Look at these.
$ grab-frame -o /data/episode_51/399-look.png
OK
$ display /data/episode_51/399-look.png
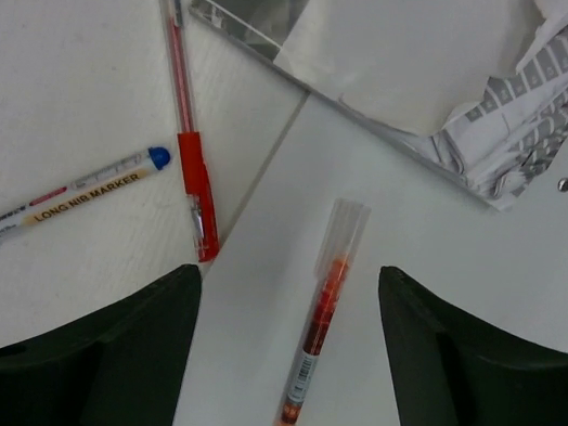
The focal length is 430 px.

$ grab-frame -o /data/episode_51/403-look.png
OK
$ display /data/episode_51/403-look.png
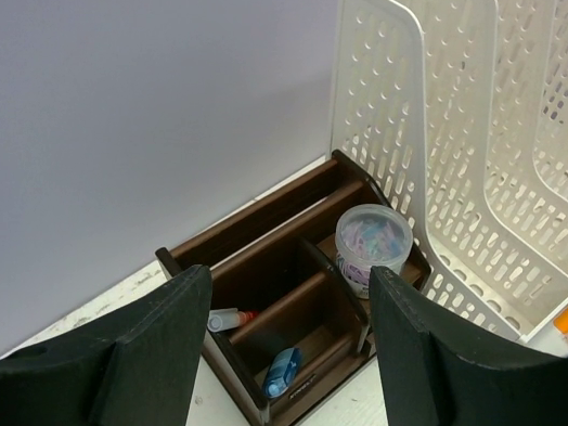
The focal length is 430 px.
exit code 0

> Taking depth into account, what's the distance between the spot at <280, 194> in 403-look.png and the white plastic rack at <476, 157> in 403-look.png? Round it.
18 cm
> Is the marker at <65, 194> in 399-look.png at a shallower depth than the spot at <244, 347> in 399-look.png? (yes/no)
yes
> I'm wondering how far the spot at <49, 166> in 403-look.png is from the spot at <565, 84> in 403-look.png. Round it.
50 cm
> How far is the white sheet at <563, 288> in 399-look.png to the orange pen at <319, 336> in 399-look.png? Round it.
15 cm
